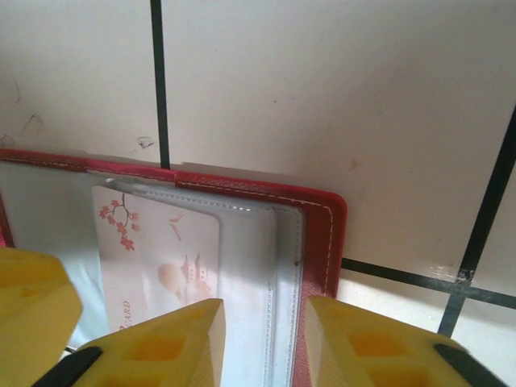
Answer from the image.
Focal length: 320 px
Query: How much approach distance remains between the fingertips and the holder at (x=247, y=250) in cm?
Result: 1.7 centimetres.
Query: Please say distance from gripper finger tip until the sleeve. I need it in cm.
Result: 5.0 centimetres.
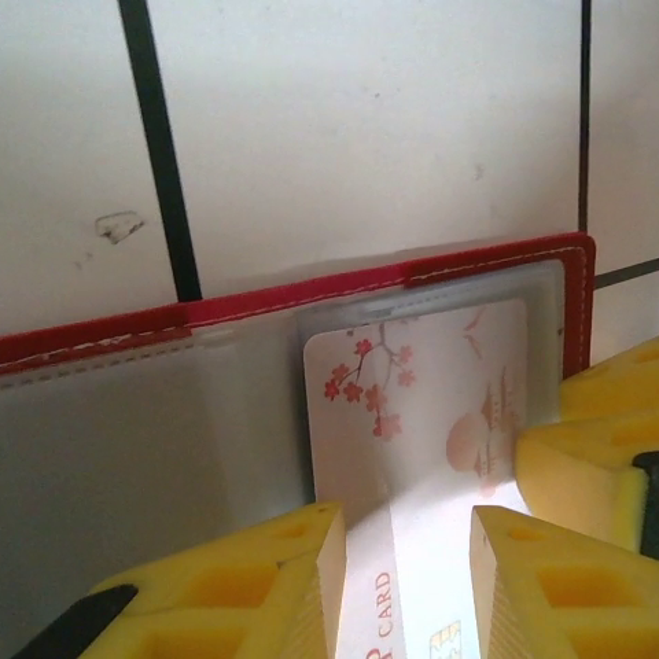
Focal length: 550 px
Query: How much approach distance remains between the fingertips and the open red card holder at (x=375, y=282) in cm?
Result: 3.0 centimetres.
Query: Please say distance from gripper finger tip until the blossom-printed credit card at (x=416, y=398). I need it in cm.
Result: 2.5 centimetres.
